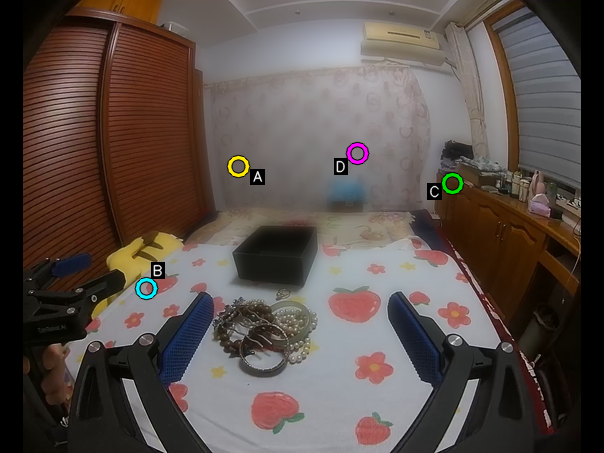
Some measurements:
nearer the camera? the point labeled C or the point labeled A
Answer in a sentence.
It's the point labeled C.
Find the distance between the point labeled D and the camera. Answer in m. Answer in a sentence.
I'd estimate 2.01 m.
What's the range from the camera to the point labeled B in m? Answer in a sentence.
The point labeled B sits about 0.36 m away.
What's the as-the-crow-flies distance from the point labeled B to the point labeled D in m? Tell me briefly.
2.10 m
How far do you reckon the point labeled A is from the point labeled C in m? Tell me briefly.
Roughly 2.22 m in a straight line.
